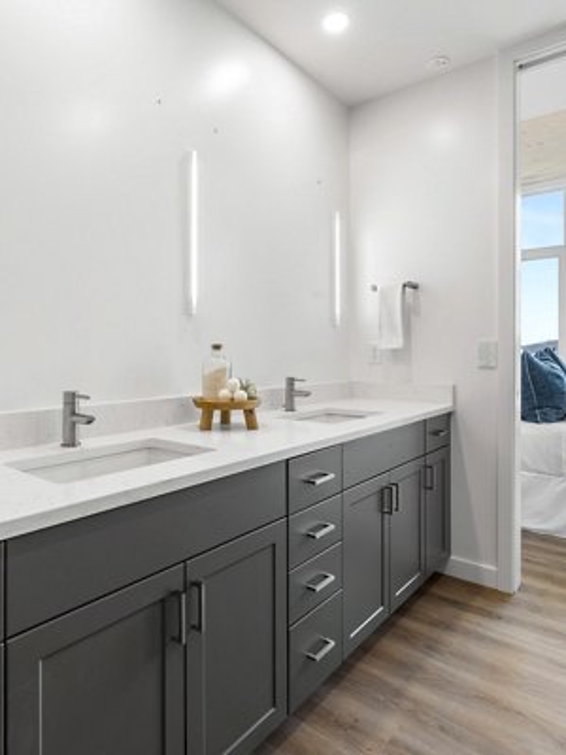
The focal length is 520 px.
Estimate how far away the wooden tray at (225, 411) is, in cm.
178.7
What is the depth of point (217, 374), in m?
1.868
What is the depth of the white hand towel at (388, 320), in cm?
269.3
